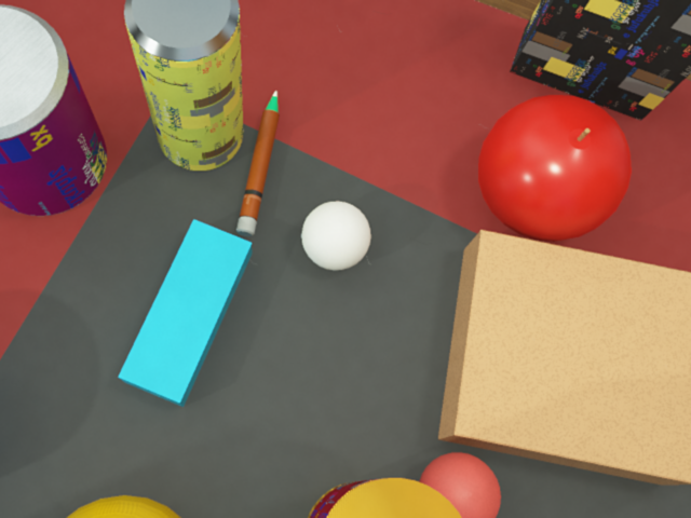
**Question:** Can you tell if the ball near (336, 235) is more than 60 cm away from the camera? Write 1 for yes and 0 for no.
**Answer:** 0

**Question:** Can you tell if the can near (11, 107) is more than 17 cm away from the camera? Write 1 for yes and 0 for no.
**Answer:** 1

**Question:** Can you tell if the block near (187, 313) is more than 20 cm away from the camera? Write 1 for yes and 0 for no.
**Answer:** 1

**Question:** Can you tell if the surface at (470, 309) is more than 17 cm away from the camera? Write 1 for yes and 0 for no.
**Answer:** 1

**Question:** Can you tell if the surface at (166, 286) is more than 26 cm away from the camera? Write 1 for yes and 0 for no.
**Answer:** 1

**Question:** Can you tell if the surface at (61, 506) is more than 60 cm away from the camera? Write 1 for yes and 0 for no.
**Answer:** 0

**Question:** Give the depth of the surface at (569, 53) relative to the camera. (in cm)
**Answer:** around 47.6 cm

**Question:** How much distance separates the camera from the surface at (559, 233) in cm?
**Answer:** around 43.5 cm

